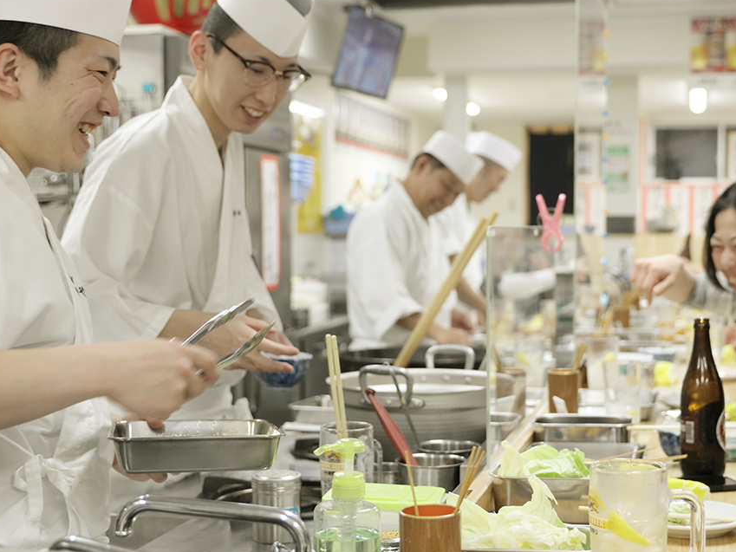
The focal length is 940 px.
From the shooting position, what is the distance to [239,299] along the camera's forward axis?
2.39 meters

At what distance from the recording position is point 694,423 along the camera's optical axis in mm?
1885

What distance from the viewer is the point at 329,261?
9.11m

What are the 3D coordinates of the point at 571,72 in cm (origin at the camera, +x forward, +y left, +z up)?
(858, -189, 189)

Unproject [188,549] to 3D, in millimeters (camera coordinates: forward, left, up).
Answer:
(1436, 265, -408)

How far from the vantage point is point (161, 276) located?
231 cm

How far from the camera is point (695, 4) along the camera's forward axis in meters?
7.33

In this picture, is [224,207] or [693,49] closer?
[224,207]

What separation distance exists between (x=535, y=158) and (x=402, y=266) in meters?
9.21

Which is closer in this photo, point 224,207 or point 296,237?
point 224,207

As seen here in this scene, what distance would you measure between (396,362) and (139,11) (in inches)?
103

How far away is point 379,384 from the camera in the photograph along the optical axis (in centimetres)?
208

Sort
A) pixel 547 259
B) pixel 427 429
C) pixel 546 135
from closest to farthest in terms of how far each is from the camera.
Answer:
pixel 427 429
pixel 547 259
pixel 546 135

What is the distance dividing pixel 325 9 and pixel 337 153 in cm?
175

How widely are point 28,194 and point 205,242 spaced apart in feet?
3.01

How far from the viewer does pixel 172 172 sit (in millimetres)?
2276

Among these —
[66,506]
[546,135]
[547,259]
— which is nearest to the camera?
[66,506]

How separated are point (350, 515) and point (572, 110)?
1032 centimetres

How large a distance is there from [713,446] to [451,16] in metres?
6.65

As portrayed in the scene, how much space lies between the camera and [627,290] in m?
5.84

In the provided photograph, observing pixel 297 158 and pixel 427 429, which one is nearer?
pixel 427 429

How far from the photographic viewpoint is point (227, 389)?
245 cm

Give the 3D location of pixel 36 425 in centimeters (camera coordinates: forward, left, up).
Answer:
(143, 48, -22)
